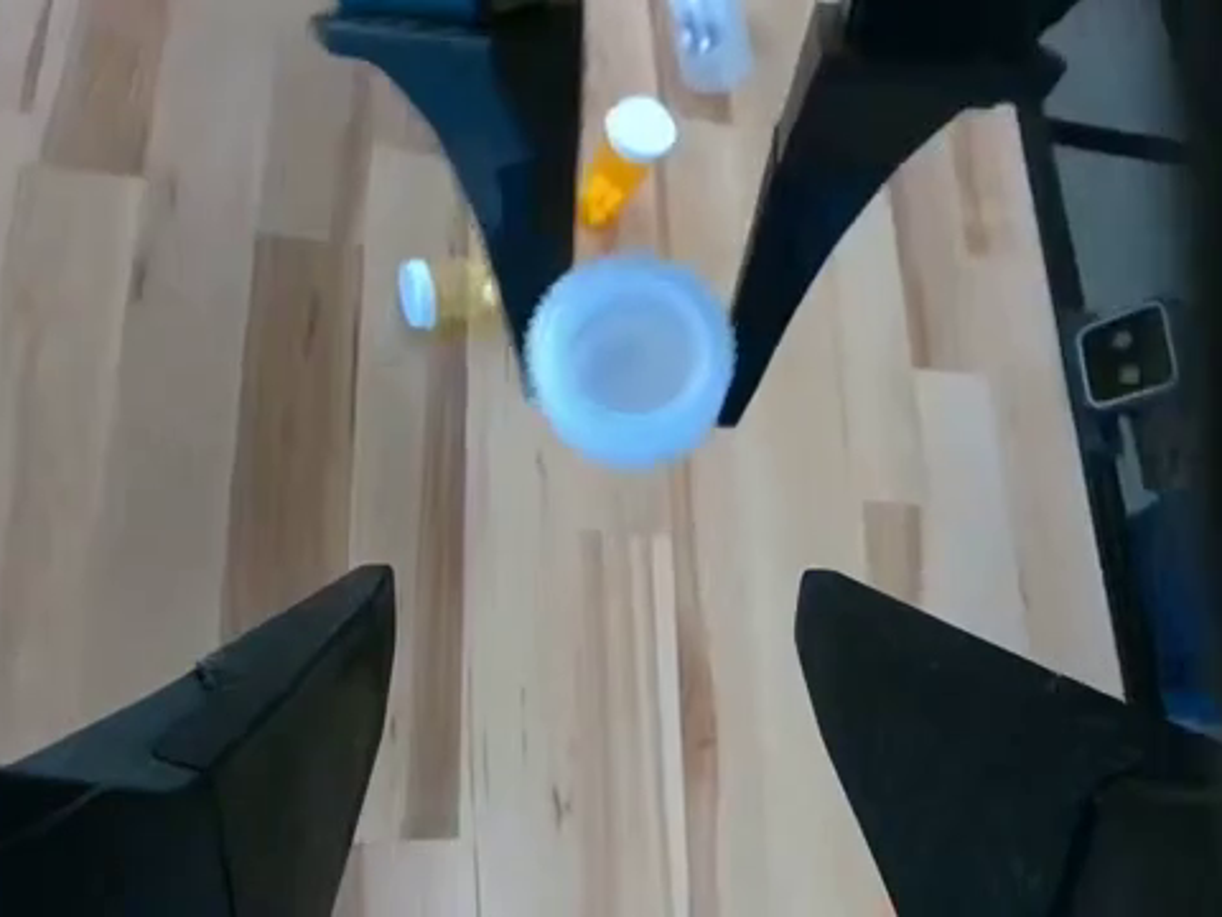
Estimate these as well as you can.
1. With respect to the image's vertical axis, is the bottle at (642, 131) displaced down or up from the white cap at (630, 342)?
Up.
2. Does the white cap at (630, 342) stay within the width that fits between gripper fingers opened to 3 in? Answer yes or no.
Yes.
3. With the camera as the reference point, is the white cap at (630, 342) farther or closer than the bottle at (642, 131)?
Closer.
